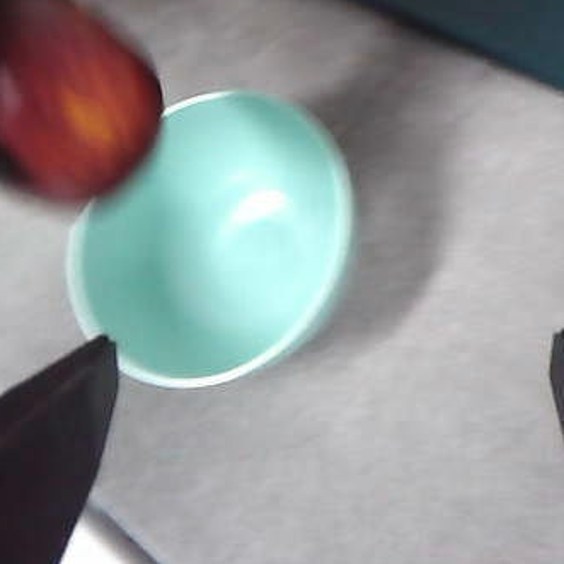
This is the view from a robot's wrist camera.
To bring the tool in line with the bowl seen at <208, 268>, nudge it left.
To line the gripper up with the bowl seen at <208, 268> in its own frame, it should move 6 centimetres left and 10 centimetres down.
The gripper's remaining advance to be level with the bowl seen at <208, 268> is 21 centimetres.
